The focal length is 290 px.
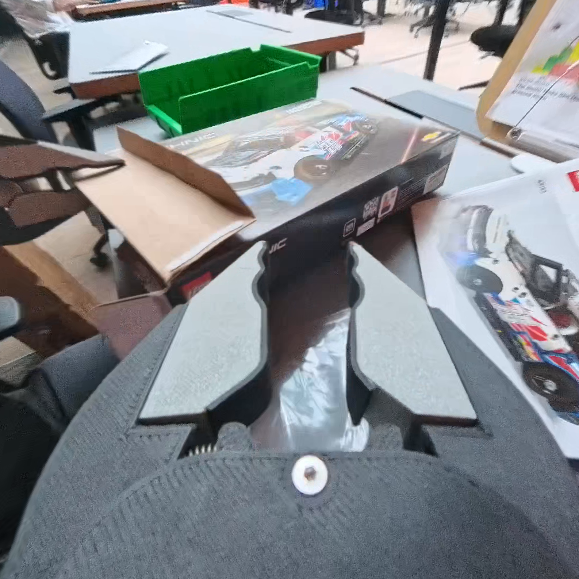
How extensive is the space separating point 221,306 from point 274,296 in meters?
0.214

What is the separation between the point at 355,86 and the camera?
69.5 centimetres

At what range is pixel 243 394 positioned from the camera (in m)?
0.071

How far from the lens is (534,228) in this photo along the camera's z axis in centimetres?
28.4

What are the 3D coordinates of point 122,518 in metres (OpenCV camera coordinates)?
(-0.025, 0.034, 0.048)

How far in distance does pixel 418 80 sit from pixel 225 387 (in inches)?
35.21

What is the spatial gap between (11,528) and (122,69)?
2.604 feet

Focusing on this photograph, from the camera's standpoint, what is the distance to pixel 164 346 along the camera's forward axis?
8.2 centimetres

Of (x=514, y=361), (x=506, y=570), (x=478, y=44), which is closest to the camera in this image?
(x=506, y=570)

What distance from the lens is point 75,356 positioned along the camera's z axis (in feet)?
1.424

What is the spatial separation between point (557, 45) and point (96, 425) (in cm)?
51.5

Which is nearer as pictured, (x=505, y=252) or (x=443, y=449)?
(x=443, y=449)

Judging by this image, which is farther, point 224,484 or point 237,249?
point 237,249

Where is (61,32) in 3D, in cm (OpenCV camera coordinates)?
(-167.4, -190.2, 218.3)

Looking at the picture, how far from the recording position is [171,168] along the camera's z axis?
26.6cm

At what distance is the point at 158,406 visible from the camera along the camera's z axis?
2.67 inches

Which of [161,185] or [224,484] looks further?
[161,185]

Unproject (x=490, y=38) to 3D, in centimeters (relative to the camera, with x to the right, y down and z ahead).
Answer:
(130.6, -163.0, 173.8)

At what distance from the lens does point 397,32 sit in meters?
4.028

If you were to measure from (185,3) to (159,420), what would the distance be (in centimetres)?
396.6

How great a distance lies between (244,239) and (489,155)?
0.451 m

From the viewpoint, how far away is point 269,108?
1.730ft

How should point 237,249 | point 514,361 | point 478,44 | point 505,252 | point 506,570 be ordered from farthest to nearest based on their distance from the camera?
point 478,44 > point 505,252 > point 514,361 > point 237,249 > point 506,570
